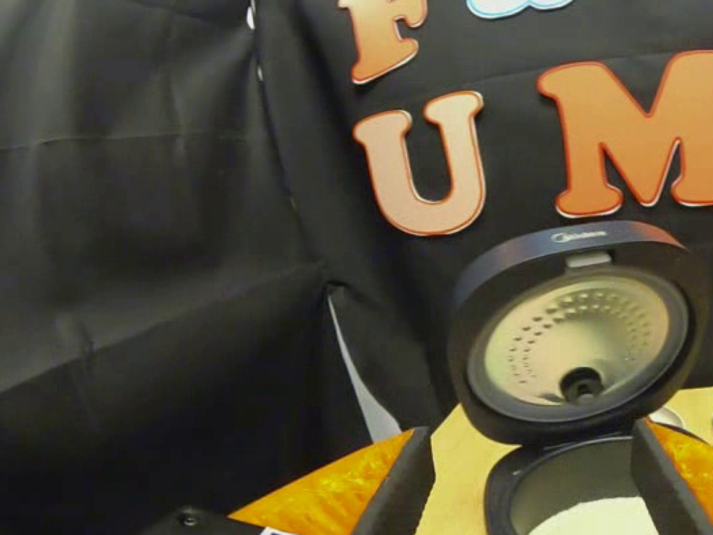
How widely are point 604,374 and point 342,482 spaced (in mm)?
333

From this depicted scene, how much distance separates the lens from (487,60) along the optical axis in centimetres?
72.2

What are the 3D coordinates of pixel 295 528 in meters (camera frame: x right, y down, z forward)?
(-0.022, 0.071, 0.089)

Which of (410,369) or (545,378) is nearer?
(545,378)

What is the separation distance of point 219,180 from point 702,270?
93.6 cm

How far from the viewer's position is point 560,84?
637 millimetres

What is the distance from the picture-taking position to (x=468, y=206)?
82.2 centimetres

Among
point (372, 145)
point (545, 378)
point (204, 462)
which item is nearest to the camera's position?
point (545, 378)

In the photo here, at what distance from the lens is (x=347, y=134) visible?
1018mm

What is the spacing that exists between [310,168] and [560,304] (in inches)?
34.86

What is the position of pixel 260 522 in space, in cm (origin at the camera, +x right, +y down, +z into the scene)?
(-3.2, 7.2, 9.2)

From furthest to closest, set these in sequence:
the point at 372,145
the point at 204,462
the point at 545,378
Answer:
the point at 372,145, the point at 204,462, the point at 545,378

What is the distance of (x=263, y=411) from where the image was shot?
92.9 centimetres

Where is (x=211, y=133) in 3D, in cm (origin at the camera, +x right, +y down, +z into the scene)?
(-36.4, -33.6, 94.1)

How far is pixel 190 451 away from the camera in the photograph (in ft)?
2.45

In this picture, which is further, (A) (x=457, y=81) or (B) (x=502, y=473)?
(A) (x=457, y=81)

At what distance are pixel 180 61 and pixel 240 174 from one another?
35.5 centimetres

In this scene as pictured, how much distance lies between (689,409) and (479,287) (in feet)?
1.94

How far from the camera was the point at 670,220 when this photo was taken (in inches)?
22.89

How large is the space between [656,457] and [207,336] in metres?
0.86

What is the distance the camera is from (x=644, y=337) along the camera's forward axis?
12.34 inches

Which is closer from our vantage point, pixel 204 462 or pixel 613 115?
pixel 613 115

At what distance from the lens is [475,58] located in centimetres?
73.7
